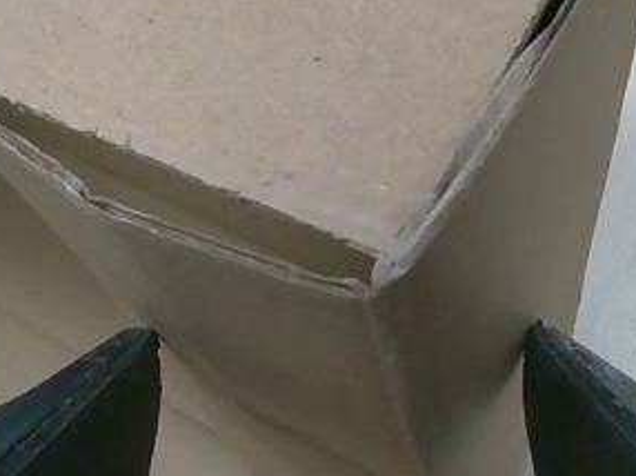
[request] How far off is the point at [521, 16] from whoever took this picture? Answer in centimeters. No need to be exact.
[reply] Around 9 centimeters.
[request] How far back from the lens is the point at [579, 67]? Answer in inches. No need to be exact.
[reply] Around 4 inches.
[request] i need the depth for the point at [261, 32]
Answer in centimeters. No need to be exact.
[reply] Around 9 centimeters.
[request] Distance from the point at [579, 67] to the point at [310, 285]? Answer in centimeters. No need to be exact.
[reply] Around 4 centimeters.
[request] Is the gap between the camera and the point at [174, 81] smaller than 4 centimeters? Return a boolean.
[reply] False
